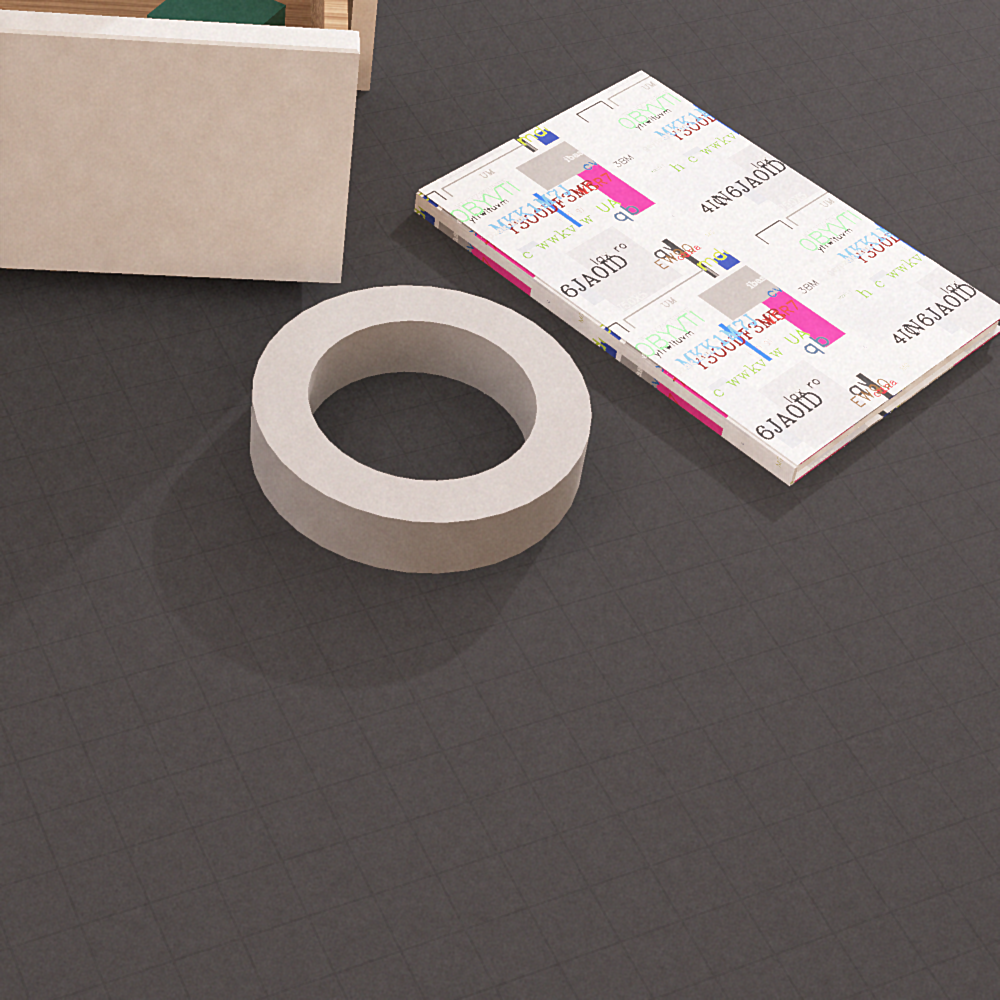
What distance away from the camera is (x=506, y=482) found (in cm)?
71.9

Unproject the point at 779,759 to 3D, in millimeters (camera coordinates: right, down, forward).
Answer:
(85, 79, 684)

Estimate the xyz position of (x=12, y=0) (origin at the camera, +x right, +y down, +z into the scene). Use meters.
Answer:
(-0.193, -0.198, 0.888)

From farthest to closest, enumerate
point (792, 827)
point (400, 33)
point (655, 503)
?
point (400, 33) > point (655, 503) > point (792, 827)

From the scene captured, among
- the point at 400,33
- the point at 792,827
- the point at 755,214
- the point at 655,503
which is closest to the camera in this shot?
the point at 792,827

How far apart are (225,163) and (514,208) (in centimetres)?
12.9

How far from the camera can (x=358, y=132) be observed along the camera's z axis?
875mm

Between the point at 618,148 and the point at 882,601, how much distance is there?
0.23 meters

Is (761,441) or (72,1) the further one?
(72,1)

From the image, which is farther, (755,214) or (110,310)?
(755,214)

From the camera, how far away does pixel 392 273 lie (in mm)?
819

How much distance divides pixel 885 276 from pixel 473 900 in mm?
318

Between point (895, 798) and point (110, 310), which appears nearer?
point (895, 798)

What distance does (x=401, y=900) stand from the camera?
2.079ft

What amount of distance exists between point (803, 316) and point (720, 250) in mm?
44

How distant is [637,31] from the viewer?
0.94 m

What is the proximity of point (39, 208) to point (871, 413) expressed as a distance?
0.30 m

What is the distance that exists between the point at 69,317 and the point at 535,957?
0.969ft

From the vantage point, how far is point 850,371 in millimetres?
796

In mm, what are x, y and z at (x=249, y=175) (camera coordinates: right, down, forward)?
(-85, -110, 758)

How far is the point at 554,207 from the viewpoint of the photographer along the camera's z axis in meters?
0.84

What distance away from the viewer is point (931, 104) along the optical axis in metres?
0.93

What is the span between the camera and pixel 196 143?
74.7 cm
